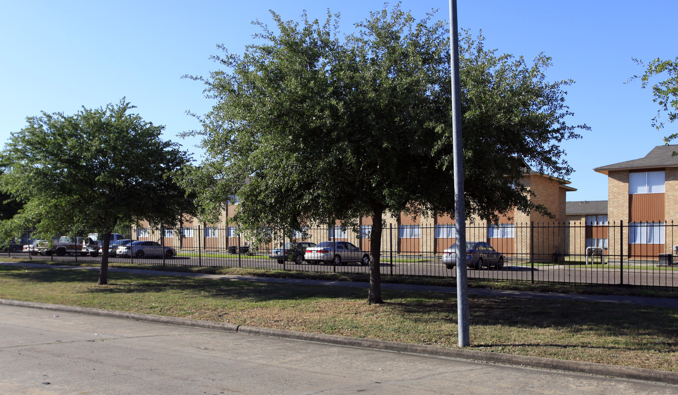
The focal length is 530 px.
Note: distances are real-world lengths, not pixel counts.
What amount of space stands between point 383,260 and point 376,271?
14.4 meters

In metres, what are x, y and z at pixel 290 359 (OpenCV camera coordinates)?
(-0.78, 2.61, 8.60)

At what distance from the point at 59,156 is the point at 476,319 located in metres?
14.2

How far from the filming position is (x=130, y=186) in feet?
62.0

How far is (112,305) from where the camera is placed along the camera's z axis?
49.2 feet

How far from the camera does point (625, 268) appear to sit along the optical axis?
27891mm

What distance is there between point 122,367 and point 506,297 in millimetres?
10842

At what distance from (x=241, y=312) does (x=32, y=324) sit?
4670mm

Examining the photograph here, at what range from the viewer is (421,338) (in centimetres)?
999

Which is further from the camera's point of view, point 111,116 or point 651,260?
point 651,260

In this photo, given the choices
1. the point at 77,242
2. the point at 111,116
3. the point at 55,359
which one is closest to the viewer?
the point at 55,359

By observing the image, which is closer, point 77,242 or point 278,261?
point 278,261

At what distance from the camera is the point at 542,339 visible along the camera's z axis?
960 centimetres

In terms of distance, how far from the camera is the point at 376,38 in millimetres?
12695

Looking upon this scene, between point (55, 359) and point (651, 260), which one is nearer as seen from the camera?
point (55, 359)

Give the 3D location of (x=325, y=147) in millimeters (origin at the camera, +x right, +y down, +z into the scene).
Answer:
(-305, -1094, 11633)

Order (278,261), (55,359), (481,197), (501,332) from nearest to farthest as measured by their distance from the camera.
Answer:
(55,359)
(501,332)
(481,197)
(278,261)

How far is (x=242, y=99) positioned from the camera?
1224cm

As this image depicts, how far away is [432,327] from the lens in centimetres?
1100

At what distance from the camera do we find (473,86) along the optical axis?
1140 centimetres

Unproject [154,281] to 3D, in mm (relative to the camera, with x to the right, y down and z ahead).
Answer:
(-7369, 3350, 21375)

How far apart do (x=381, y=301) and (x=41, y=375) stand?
8.74 meters

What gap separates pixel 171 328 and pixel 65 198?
890 centimetres
